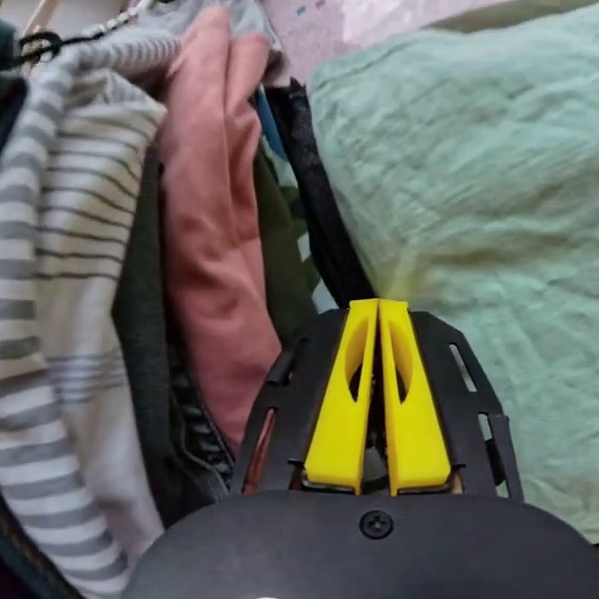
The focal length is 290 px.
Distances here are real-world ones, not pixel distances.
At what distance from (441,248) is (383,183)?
0.154 ft

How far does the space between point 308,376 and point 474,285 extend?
0.091m

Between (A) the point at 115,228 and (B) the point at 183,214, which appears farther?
(B) the point at 183,214

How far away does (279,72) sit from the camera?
0.271m

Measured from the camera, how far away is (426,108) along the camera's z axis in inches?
4.72

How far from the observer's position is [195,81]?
11.0cm

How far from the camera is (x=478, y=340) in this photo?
0.120m

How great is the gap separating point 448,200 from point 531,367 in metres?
0.091

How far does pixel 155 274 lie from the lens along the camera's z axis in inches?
4.09

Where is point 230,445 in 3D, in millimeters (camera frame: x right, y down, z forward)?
(-35, 67, 124)

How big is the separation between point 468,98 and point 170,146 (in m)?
0.142

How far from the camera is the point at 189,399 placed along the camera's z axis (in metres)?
0.121

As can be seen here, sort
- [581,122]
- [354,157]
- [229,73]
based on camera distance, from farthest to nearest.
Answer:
1. [354,157]
2. [229,73]
3. [581,122]

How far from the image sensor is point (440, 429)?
0.064 meters

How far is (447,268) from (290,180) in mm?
122

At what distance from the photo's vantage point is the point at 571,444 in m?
0.086

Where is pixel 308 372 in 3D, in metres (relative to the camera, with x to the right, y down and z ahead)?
(0.002, 0.022, 0.087)

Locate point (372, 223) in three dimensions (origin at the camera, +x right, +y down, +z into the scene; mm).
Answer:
(38, -42, 148)

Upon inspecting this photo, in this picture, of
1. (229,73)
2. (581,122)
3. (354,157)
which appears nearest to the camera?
(581,122)

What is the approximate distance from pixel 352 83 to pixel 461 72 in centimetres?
6.9

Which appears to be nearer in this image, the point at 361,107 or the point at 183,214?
the point at 183,214

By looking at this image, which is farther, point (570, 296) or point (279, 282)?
point (279, 282)

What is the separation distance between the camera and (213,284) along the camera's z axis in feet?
0.393
